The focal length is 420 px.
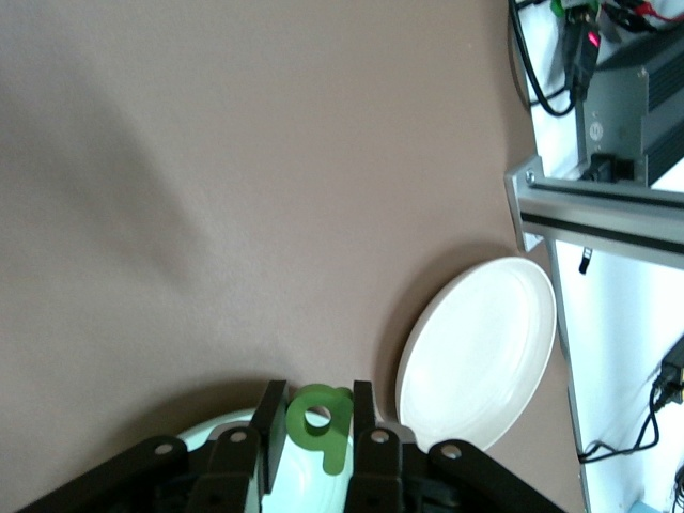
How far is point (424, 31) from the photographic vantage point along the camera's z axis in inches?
10.78

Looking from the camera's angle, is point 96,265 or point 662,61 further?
point 662,61

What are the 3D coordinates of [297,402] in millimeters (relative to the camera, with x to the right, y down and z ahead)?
(-17, 50, 146)

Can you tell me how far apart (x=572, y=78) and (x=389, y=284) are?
238 mm

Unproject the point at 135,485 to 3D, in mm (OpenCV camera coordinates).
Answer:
(-50, 53, 97)

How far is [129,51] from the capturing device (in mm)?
191

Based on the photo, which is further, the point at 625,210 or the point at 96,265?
the point at 625,210

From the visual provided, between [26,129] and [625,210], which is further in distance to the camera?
[625,210]

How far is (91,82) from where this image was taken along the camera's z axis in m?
0.19

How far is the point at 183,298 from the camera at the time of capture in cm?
23.4

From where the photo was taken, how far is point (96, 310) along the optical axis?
212mm

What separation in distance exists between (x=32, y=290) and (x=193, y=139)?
4.17 inches

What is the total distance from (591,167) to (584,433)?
1.342 feet

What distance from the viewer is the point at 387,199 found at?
293 mm

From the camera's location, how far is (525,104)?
34.5cm

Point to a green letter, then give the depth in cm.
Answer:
(321,424), 15.5 cm

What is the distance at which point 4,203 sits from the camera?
18.1 cm

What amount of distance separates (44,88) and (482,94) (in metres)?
0.28
